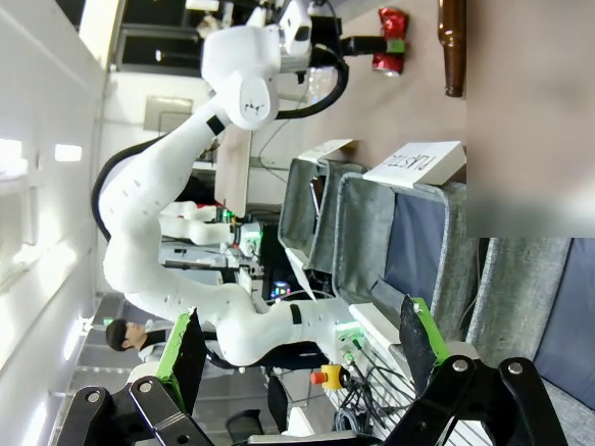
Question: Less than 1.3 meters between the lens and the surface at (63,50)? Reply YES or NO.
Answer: NO

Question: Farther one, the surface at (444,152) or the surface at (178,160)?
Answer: The surface at (178,160)

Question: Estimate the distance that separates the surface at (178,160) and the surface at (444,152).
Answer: Approx. 0.44 meters

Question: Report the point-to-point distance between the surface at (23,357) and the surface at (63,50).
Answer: Approx. 3.00 meters

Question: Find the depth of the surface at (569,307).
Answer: Approx. 0.31 meters

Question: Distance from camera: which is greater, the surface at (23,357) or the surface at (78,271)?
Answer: The surface at (78,271)

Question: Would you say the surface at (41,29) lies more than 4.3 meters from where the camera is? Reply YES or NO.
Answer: NO

